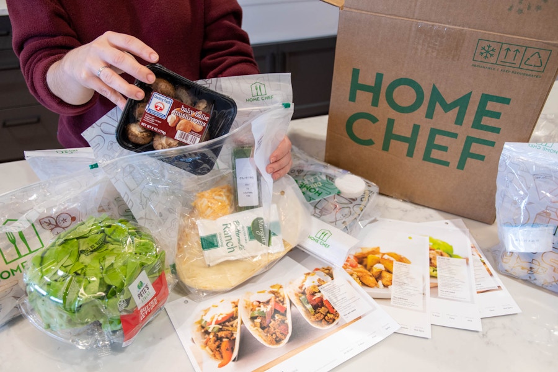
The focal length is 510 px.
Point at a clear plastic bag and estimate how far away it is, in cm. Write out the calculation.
Location: (331, 196)
Edge pixels: (291, 152), (367, 222)
Apparent size = sqrt((367 - 291)^2 + (222 - 152)^2) = 103 px
Physical size ≈ 15.8 cm
Distance from the camera = focal length * physical size / apparent size = 510 * 15.8 / 103 = 78.2 cm
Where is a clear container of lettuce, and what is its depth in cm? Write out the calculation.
Location: (95, 284)
Edge pixels: (25, 315), (163, 253)
Apparent size = sqrt((163 - 25)^2 + (315 - 253)^2) = 151 px
Physical size ≈ 16.7 cm
Distance from the camera = focal length * physical size / apparent size = 510 * 16.7 / 151 = 56.4 cm
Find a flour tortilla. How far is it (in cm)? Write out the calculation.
Location: (248, 265)
Edge pixels: (180, 279), (307, 207)
Apparent size = sqrt((307 - 180)^2 + (279 - 207)^2) = 146 px
Physical size ≈ 19.1 cm
Distance from the camera = focal length * physical size / apparent size = 510 * 19.1 / 146 = 66.7 cm
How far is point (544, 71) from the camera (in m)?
0.65
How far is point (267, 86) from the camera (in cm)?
69.2
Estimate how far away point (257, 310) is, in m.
0.64
